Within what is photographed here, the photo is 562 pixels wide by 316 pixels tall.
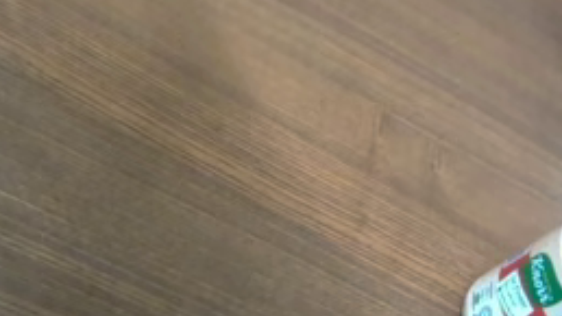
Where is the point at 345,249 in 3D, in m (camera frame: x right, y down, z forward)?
(0.026, 0.038, 0.300)

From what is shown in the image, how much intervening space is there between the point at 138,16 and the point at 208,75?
42mm

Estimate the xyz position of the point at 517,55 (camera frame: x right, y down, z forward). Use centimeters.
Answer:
(15.2, -6.6, 49.6)

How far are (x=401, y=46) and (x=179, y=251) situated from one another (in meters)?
0.223

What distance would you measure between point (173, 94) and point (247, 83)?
0.143ft

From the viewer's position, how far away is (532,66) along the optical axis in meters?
0.498

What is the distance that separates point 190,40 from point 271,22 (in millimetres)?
57

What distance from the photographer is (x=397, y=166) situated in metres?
0.353

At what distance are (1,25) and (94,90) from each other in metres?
0.045

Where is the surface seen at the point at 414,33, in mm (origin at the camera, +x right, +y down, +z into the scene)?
(78, -73, 444)

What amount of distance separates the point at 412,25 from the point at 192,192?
0.226 meters

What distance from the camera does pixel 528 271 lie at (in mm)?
280

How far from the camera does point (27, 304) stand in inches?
8.29

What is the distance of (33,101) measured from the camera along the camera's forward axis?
0.260m

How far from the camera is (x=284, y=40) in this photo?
369 millimetres

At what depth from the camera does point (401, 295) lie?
301 mm

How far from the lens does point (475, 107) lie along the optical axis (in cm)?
42.6

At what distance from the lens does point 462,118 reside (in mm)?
412
